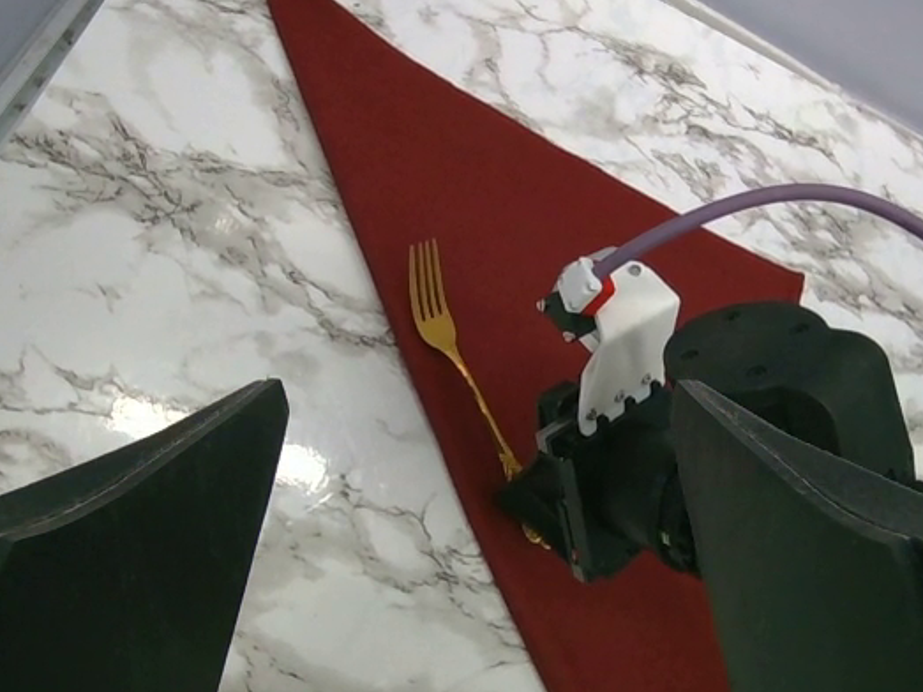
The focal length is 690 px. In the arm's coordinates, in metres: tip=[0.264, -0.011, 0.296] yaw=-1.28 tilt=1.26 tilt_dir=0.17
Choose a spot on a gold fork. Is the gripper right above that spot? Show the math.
Gold fork: pixel (433, 316)
Where the gripper would land: (321, 509)
Gap right in the picture ≈ 0.058 m
Gap up in the picture ≈ 0.120 m
Picture right, in the arm's axes = (cos(yaw), sin(yaw)) = (cos(-1.28), sin(-1.28)) = (0.287, -0.958)
Picture up, in the arm's axes = (-sin(yaw), cos(yaw)) = (0.958, 0.287)
Move = gap right × picture right + gap up × picture up = 0.058 × (0.287, -0.958) + 0.120 × (0.958, 0.287) = (0.132, -0.021) m
Target = tip + move = (0.264, -0.011) + (0.132, -0.021) = (0.396, -0.032) m
Length of the move = √(0.132² + (-0.021)²) = 0.134 m
Lined up (within 0.02 m)? 0.134 ≥ 0.02, so no
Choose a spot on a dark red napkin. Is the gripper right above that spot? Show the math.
Dark red napkin: pixel (427, 163)
Where the gripper would land: (321, 509)
Gap right in the picture ≈ 0.051 m
Gap up in the picture ≈ 0.236 m
Picture right, in the arm's axes = (cos(yaw), sin(yaw)) = (cos(-1.28), sin(-1.28)) = (0.287, -0.958)
Picture up, in the arm's axes = (-sin(yaw), cos(yaw)) = (0.958, 0.287)
Move = gap right × picture right + gap up × picture up = 0.051 × (0.287, -0.958) + 0.236 × (0.958, 0.287) = (0.241, 0.019) m
Target = tip + move = (0.264, -0.011) + (0.241, 0.019) = (0.505, 0.008) m
Length of the move = √(0.241² + 0.019²) = 0.242 m
Lined up (within 0.02 m)? 0.242 ≥ 0.02, so no
